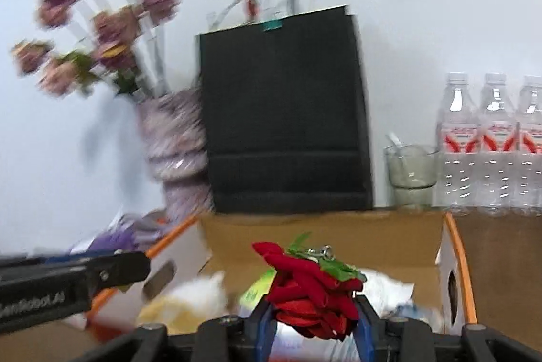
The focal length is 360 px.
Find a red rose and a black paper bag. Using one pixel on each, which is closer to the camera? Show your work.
Red rose: at (316, 303), depth ~ 12.4 cm
Black paper bag: at (284, 117), depth ~ 50.6 cm
Comparison: 12.4 < 50.6
Closer to the camera: red rose
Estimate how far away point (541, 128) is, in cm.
45.5
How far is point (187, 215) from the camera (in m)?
0.63
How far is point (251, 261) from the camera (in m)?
0.48
